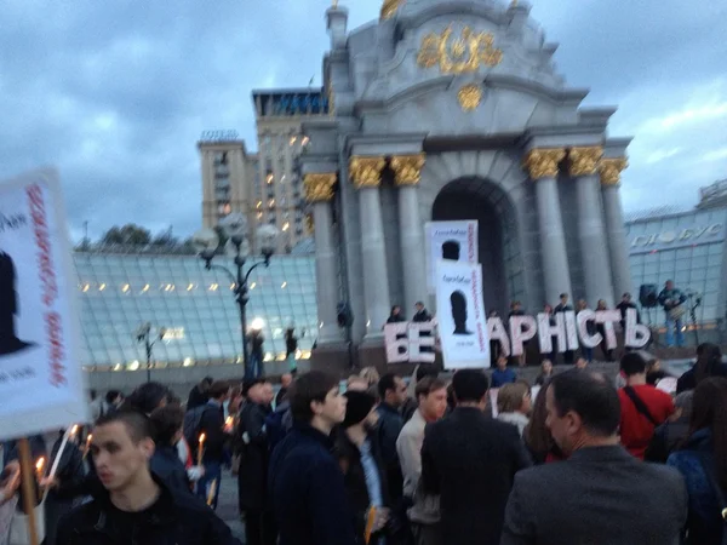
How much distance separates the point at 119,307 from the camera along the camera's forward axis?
5688 centimetres

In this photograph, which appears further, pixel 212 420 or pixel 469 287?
pixel 469 287

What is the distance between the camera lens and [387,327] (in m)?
18.9

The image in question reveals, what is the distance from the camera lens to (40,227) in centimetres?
385

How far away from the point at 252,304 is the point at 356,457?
56172mm

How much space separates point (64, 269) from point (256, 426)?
4755mm

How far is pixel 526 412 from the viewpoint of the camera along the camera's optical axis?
6.64 metres

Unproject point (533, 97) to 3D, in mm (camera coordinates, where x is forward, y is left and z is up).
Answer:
(23703, -5516, 5673)

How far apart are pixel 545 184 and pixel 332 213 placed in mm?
7051

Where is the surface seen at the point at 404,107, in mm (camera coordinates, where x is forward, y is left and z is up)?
(23094, -1281, 5222)

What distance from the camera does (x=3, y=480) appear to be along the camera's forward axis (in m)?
4.92

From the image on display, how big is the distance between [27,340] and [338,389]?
1.84 metres

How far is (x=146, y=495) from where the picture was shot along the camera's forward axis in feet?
10.6

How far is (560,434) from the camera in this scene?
10.7 ft

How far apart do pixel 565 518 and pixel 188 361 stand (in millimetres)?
55256

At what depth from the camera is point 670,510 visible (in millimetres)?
2986

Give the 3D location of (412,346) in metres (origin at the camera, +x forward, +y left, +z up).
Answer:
(16.52, -1.11, -1.68)

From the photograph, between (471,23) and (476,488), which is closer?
(476,488)

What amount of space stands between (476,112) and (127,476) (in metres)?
21.6

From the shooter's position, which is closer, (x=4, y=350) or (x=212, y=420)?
(x=4, y=350)

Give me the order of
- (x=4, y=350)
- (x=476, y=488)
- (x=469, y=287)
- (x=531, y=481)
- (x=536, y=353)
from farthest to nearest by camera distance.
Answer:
(x=536, y=353)
(x=469, y=287)
(x=476, y=488)
(x=4, y=350)
(x=531, y=481)

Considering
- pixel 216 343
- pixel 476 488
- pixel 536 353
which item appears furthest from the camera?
pixel 216 343

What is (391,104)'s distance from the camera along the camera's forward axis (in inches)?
904
